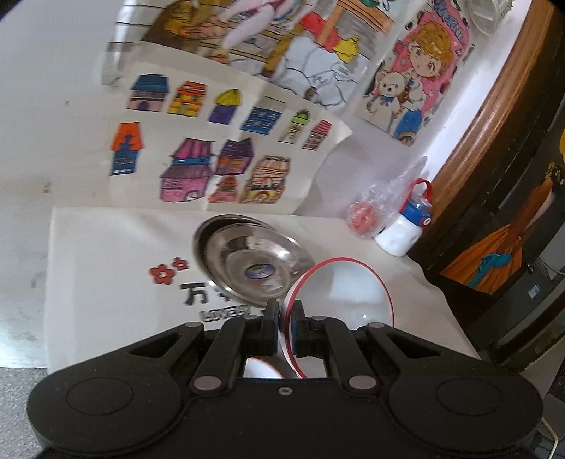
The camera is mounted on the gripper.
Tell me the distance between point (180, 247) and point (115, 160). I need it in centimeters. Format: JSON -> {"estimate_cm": 15.5}
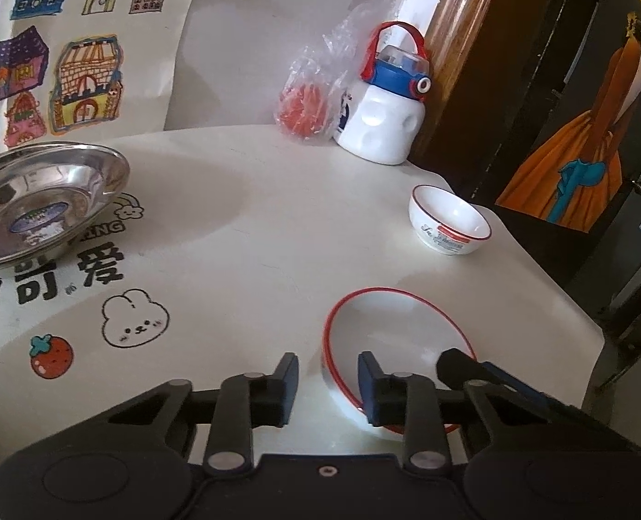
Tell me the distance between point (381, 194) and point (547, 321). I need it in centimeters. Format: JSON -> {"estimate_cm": 22.7}
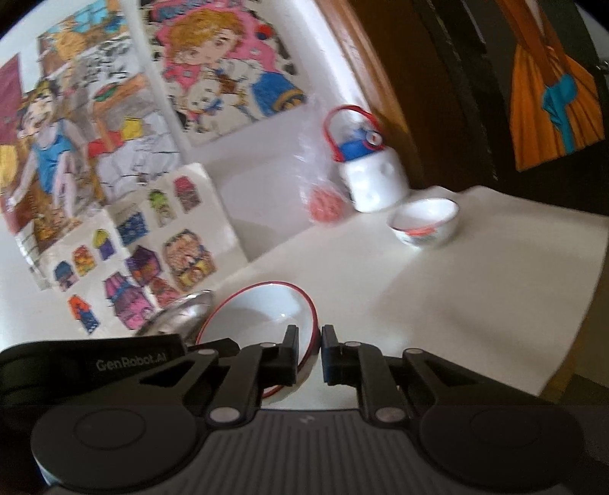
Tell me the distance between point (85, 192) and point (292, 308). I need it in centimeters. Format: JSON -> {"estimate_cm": 45.9}
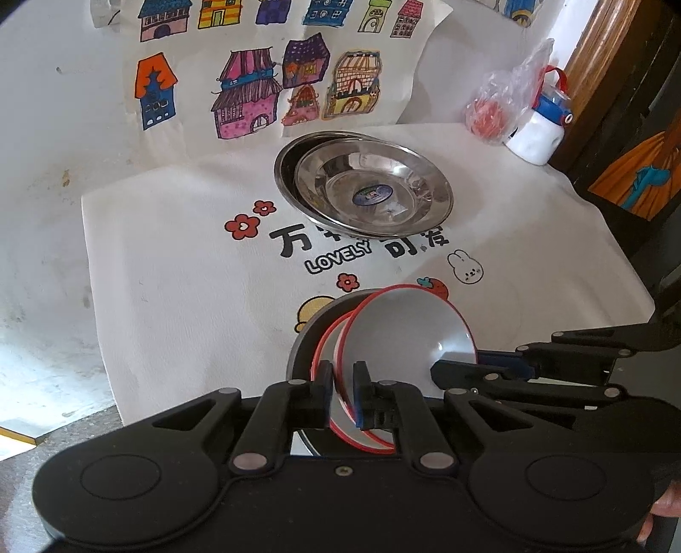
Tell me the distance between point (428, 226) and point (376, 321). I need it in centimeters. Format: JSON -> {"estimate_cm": 14.2}
